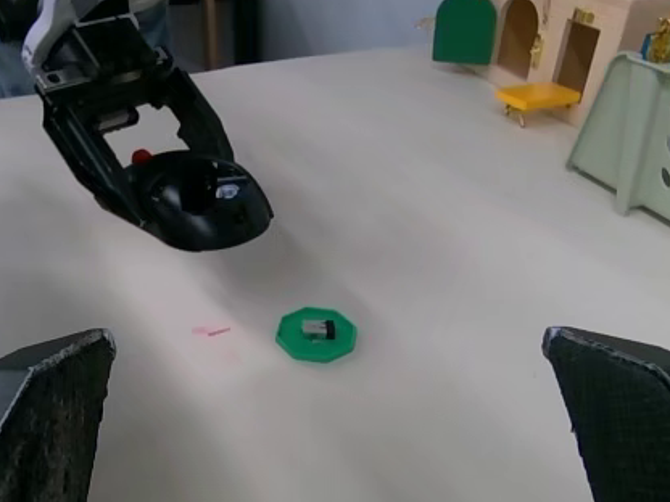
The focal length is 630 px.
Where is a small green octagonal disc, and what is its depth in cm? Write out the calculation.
Location: (295, 341)
Endpoints: (277, 330), (354, 339)
Size in pixels = sqrt((354 - 277)**2 + (339 - 330)**2) = 78 px
Physical size ~ 4.6 cm
Distance = focal length * physical size / size in pixels = 630 * 4.6 / 78 = 37.2 cm
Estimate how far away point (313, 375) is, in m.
0.35
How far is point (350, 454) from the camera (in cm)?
30.1
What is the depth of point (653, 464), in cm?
7.4
